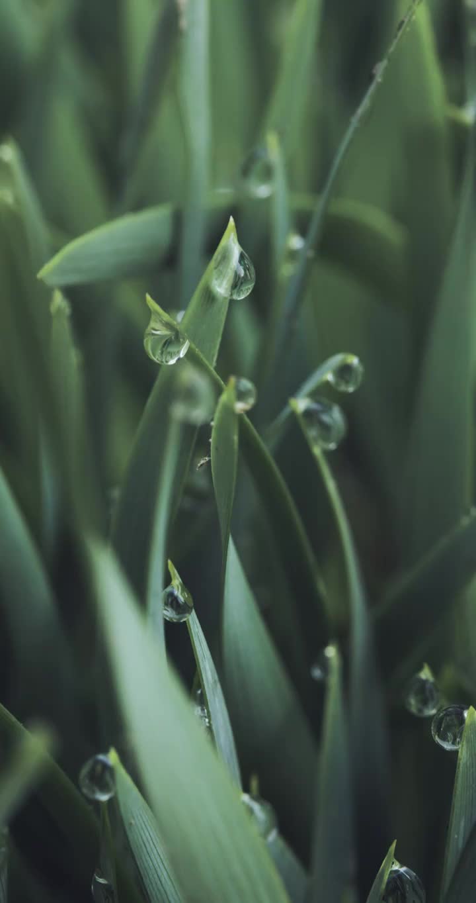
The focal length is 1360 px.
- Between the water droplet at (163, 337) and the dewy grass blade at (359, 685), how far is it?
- 2.5 centimetres.
